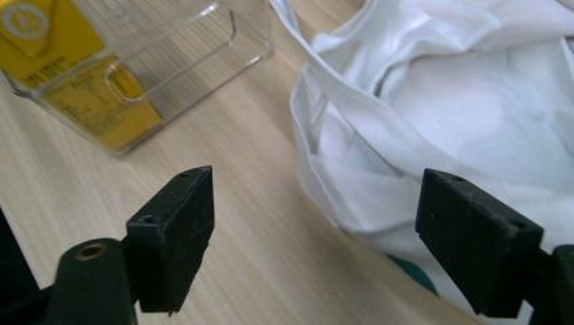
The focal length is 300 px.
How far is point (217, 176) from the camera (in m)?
0.203
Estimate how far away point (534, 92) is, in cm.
21.8
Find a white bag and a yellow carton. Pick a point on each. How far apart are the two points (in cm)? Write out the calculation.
White bag: at (435, 87), depth ≈ 22.2 cm
Yellow carton: at (50, 39), depth ≈ 13.0 cm
Offset in the image plane ≈ 21.7 cm
Depth offset = 22.2 - 13.0 = 9.2 cm
Straight-line distance = sqrt(offset in the image plane^2 + depth offset^2) = sqrt(21.7^2 + 9.2^2) = 23.6 cm
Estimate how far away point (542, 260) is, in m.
0.063
